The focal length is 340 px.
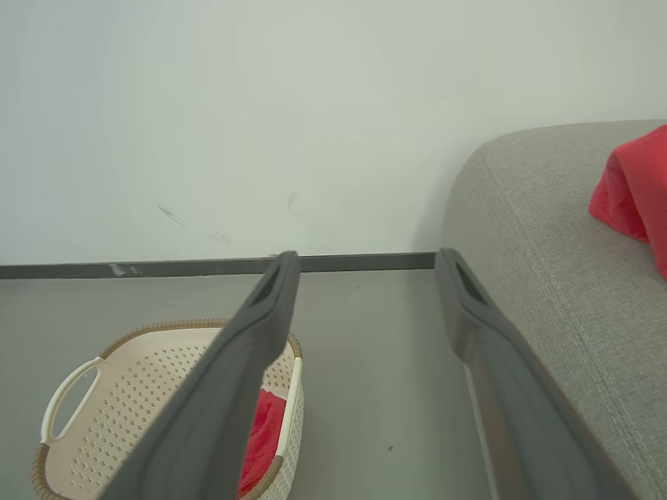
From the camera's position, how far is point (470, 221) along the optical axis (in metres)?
0.394

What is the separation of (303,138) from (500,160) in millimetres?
295

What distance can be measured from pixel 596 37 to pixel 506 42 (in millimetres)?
111

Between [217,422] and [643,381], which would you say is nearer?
[217,422]

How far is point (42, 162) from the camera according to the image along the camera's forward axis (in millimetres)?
630

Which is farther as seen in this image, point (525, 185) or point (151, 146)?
point (151, 146)

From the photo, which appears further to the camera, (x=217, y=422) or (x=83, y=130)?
(x=83, y=130)

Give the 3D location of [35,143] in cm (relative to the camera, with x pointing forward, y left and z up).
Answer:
(60.6, 51.9, 18.6)

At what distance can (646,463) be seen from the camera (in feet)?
0.533

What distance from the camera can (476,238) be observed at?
0.366m

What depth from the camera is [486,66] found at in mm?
444

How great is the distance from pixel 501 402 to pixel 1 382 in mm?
878

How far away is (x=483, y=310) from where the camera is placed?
77 millimetres

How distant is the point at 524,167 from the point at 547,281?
15.4cm

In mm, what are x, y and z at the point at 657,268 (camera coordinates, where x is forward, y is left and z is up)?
(216, -217, -12)

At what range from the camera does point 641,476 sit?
0.530ft

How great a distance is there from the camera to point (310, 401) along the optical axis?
0.532m
